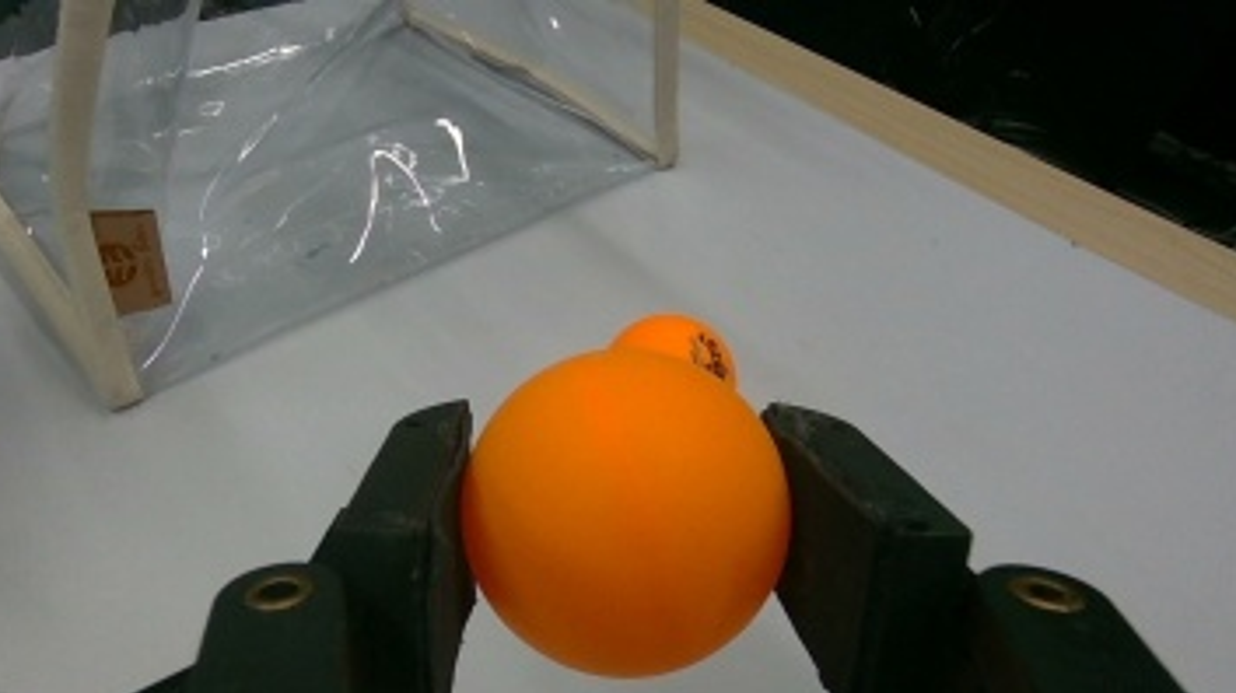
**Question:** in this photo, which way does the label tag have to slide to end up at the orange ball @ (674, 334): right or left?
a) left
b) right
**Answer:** b)

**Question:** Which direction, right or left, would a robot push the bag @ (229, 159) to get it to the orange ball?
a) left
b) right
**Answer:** b)

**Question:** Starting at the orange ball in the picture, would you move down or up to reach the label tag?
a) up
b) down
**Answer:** a)

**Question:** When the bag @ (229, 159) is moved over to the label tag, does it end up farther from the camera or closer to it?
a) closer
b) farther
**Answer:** a)

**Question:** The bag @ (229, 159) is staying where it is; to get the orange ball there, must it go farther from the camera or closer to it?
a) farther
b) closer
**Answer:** a)

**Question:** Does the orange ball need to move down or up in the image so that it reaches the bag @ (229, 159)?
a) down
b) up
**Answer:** b)

